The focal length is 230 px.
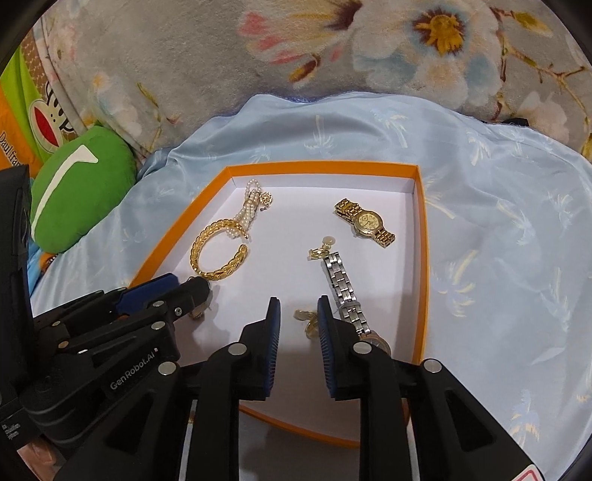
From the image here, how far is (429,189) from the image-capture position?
18.5cm

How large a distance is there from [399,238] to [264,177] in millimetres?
154

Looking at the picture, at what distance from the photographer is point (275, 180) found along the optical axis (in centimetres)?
24.2

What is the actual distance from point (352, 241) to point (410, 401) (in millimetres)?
128

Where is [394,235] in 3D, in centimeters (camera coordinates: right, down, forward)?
(7.3, -0.4, 16.3)

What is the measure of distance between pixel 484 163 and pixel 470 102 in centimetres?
15.3

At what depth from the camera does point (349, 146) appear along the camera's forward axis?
22.3cm

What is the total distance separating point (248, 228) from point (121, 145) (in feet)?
1.489

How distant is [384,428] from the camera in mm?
41

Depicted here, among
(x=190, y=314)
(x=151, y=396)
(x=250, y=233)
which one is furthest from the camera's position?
(x=250, y=233)

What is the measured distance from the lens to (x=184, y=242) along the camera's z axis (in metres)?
0.208

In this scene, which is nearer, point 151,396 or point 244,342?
point 151,396

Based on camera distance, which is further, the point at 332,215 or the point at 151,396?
the point at 332,215

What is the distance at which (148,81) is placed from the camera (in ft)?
0.908

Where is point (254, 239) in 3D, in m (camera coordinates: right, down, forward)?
(-0.037, -0.001, 0.202)

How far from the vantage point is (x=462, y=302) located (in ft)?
0.378

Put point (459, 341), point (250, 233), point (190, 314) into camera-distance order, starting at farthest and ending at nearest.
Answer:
point (250, 233) > point (190, 314) > point (459, 341)

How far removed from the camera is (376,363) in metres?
0.067

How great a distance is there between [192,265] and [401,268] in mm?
170

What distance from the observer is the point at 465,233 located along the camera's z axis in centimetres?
14.6

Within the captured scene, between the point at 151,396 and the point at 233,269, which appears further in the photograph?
the point at 233,269

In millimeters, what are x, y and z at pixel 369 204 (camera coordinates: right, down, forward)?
(65, -32, 197)

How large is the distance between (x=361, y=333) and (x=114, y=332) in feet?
0.413
